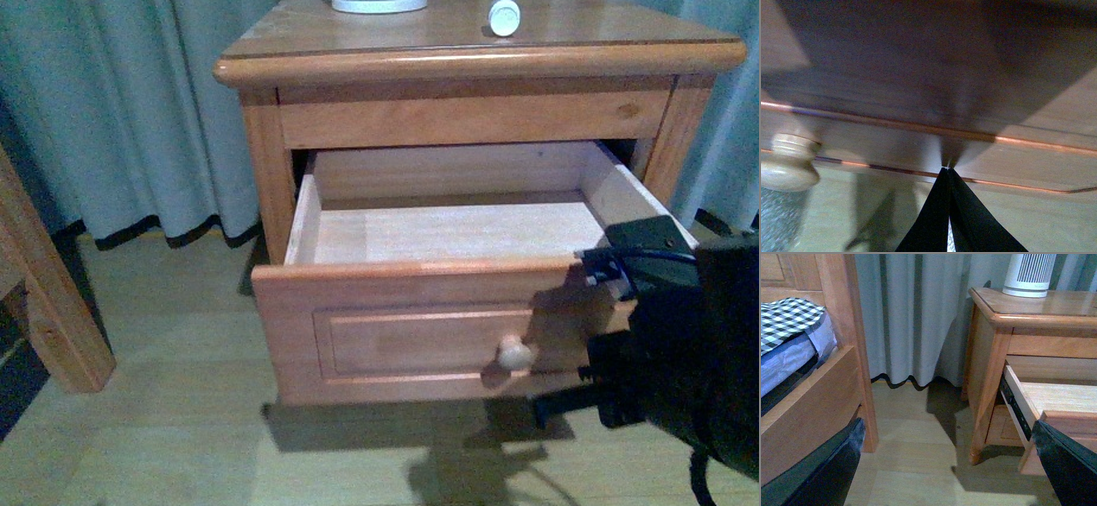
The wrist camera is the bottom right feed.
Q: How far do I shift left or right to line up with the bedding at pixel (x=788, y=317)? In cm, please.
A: Close to 25.6 cm left.
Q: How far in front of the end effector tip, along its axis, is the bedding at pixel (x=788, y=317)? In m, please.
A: 0.297 m forward.
